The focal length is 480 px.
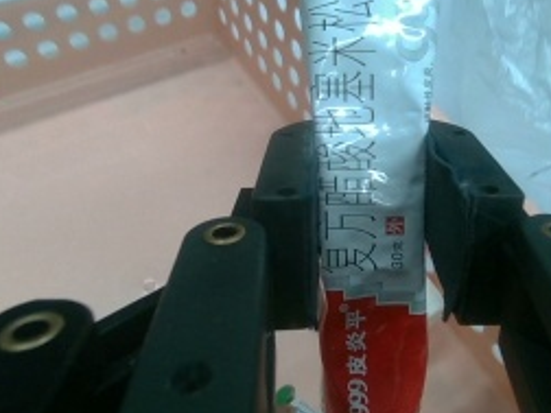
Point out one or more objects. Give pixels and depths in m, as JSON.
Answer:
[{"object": "tube", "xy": [368, 149], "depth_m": 0.089}]

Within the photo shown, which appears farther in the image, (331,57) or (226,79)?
(226,79)

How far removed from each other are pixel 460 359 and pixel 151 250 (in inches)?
5.47

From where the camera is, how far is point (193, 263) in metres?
0.073

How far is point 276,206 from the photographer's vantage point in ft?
0.260

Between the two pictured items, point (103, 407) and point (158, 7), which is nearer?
point (103, 407)

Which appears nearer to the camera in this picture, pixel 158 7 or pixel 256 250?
pixel 256 250

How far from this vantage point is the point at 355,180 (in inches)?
3.54

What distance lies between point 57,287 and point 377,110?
17.0cm

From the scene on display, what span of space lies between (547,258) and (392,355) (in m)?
0.039

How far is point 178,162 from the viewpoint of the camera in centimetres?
24.2

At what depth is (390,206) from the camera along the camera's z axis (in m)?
0.089

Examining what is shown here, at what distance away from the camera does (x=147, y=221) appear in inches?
8.84

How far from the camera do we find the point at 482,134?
0.252m

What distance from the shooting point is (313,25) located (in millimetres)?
87

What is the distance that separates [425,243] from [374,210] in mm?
12

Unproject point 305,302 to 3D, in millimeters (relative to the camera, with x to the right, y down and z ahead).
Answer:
(6, 17, 85)

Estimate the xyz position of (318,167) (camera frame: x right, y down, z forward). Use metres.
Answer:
(0.008, -0.008, 0.092)
